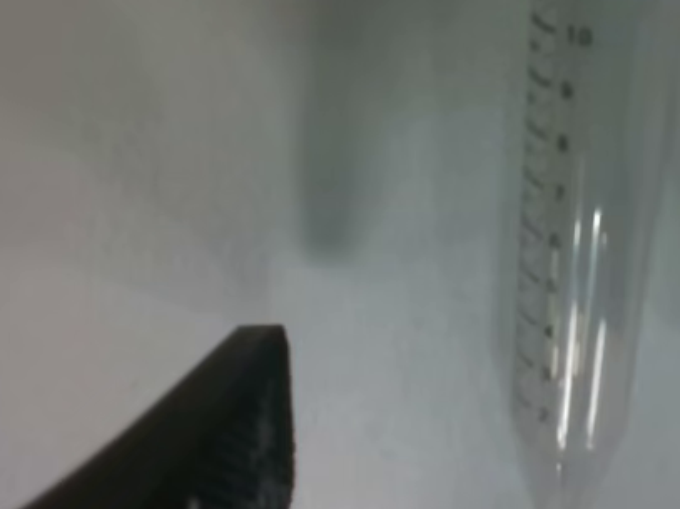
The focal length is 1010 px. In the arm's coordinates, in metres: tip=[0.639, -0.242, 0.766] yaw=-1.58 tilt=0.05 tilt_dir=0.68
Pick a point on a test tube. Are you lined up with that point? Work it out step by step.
Test tube: pixel (598, 154)
Going straight down, the gripper lands at: (511, 294)
Error right in the image ≈ 0.012 m
Error up in the image ≈ 0.022 m
Image right, in the arm's axes = (cos(yaw), sin(yaw)) = (cos(-1.58), sin(-1.58)) = (-0.009, -1.000)
Image up, in the arm's axes = (-sin(yaw), cos(yaw)) = (1.000, -0.009)
Move = error right × image right + error up × image up = 0.012 × (-0.009, -1.000) + 0.022 × (1.000, -0.009) = (0.022, -0.012) m
Goal = tip + move = (0.639, -0.242) + (0.022, -0.012) = (0.661, -0.254) m
Length of the move = √(0.022² + (-0.012)²) = 0.025 m
Lined up (within 0.02 m)? 0.025 ≥ 0.02, so no
